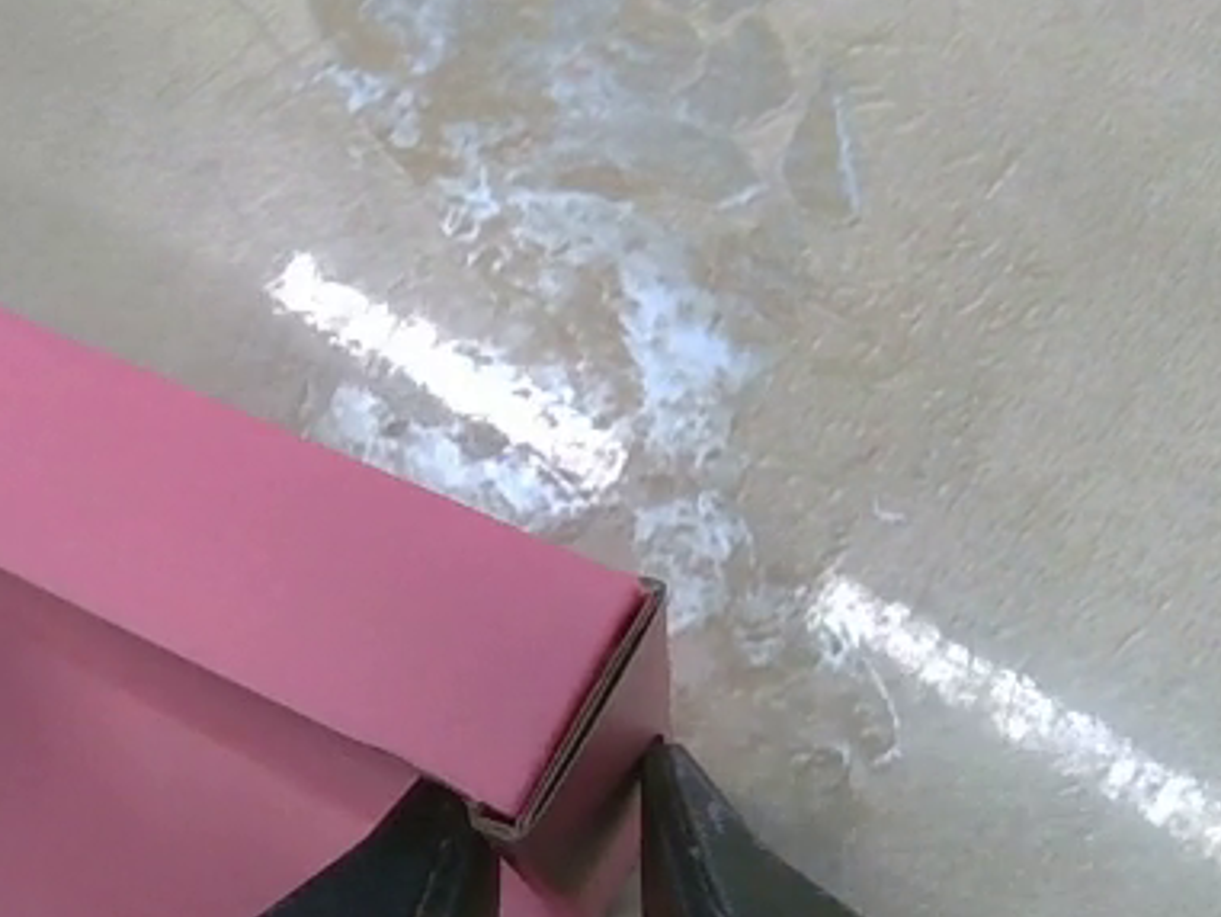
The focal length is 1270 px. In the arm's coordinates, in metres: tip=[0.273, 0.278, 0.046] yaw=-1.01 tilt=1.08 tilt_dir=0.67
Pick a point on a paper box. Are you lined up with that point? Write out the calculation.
Paper box: pixel (174, 642)
Where the gripper would land if lowered vertically: (568, 767)
Gap right in the picture ≈ -0.026 m
Gap up in the picture ≈ 0.007 m
Picture right, in the arm's axes = (cos(yaw), sin(yaw)) = (cos(-1.01), sin(-1.01)) = (0.532, -0.847)
Picture up, in the arm's axes = (-sin(yaw), cos(yaw)) = (0.847, 0.532)
Move = gap right · picture right + gap up · picture up = -0.026 · (0.532, -0.847) + 0.007 · (0.847, 0.532) = (-0.008, 0.026) m
New position = tip + move = (0.273, 0.278) + (-0.008, 0.026) = (0.265, 0.304) m
Distance to move = √((-0.008)² + 0.026²) = 0.027 m
Lined up (within 0.02 m)? 0.027 ≥ 0.02, so no
